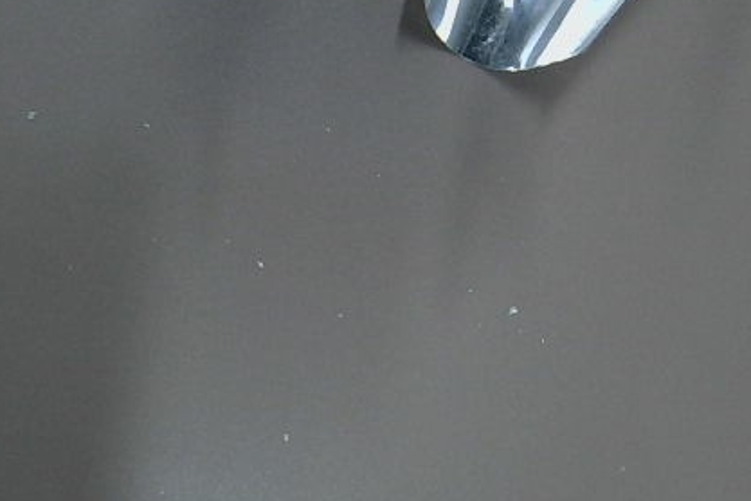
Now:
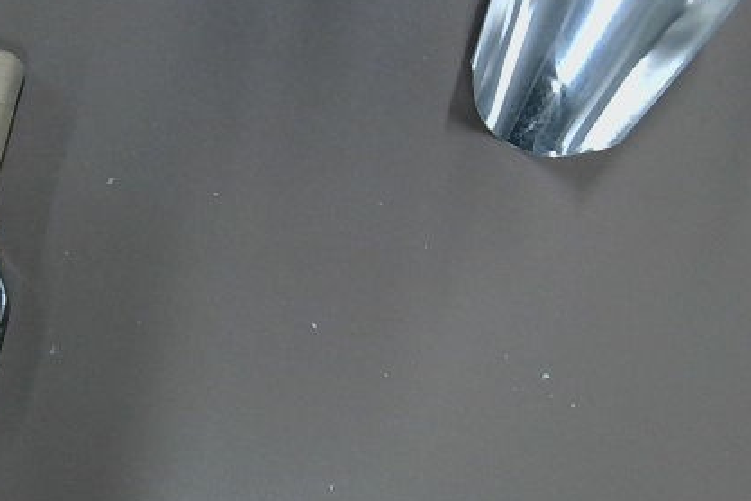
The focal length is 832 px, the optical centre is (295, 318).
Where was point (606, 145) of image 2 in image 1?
[569, 54]
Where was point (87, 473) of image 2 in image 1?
[22, 431]
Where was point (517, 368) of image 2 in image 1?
[481, 303]
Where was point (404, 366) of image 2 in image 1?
[359, 305]
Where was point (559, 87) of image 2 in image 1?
out of view
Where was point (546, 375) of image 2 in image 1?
[514, 310]
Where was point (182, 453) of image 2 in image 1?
[124, 407]
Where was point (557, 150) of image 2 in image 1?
[515, 64]
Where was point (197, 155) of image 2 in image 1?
[124, 83]
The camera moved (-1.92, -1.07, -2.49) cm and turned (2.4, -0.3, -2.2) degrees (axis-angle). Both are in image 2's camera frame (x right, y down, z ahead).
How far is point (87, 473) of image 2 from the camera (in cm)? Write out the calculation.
Match in image 1: (22, 431)
Lens distortion: small
With the camera's turn undone = (22, 431) rotated by (-2.4, 0.3, 2.2) degrees = (20, 456)
Parallax in x = 20 − 87 = -67 px
Pixels from centre = 20 − 295 = -275 px
Depth = (focal length × move right − pixels from centre × move ahead) / parallax = (832 × (-1.92) − (-275) × (-2.49)) / (-67) = (-1597.44 − 684.75) / (-67) = -2282.19 / (-67) = 34.1 cm
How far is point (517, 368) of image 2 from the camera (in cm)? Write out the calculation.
Match in image 1: (481, 303)
Lens distortion: small
With the camera's turn undone = (481, 303) rotated by (-2.4, 0.3, 2.2) degrees = (485, 345)
Parallax in x = 485 − 517 = -32 px
Pixels from centre = 485 − 295 = 190 px
Depth = (focal length × move right − pixels from centre × move ahead) / parallax = (832 × (-1.92) − 190 × (-2.49)) / (-32) = (-1597.44 − (-473.1)) / (-32) = -1124.34 / (-32) = 35.1 cm
